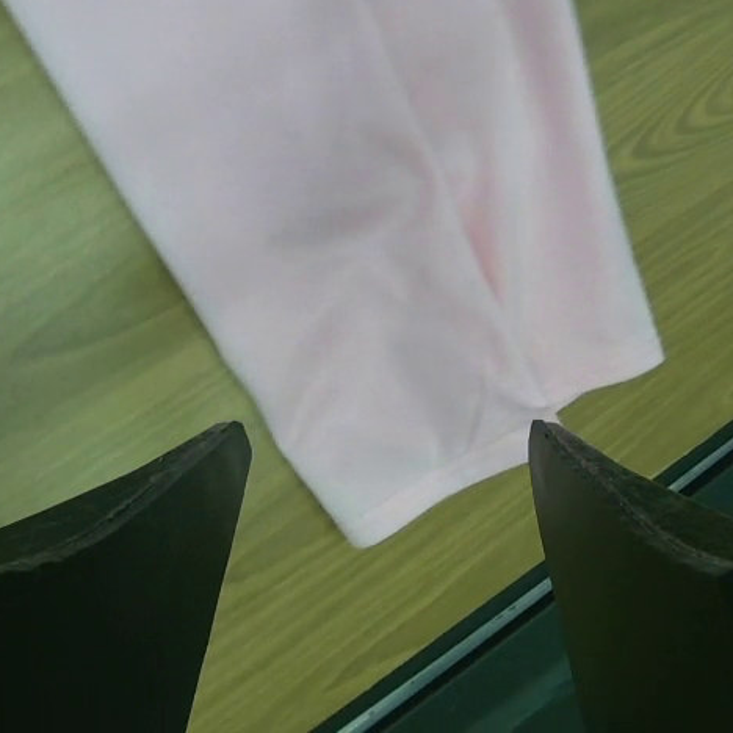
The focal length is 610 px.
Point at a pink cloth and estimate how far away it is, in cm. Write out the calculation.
Location: (361, 165)
Edges: (174, 273), (575, 28)
Size in pixels = sqrt((575 - 174)**2 + (273 - 28)**2) = 470 px
Real size ~ 21.5 cm
Depth = focal length * real size / size in pixels = 610 * 21.5 / 470 = 27.9 cm
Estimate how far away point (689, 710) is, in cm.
7.0
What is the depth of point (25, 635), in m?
0.065
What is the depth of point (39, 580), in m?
0.067
